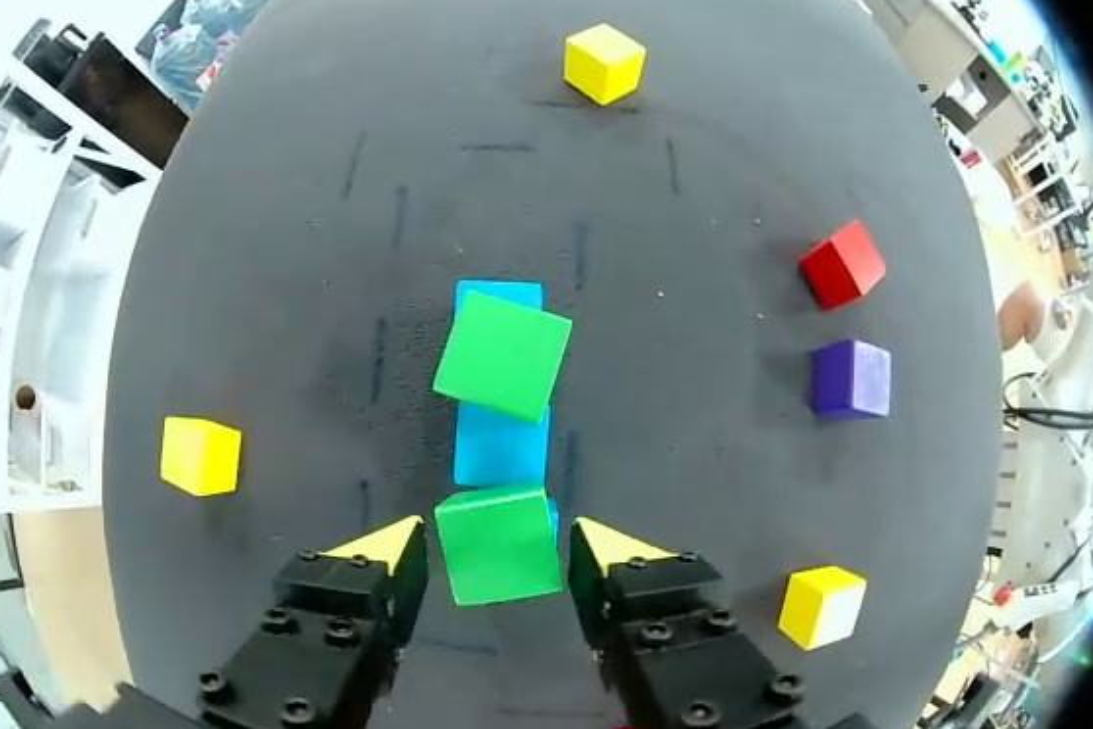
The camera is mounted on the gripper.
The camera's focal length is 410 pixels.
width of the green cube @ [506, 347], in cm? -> Looks like 3.0 cm.
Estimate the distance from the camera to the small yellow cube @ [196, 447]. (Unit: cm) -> Somewhere near 14.4 cm.
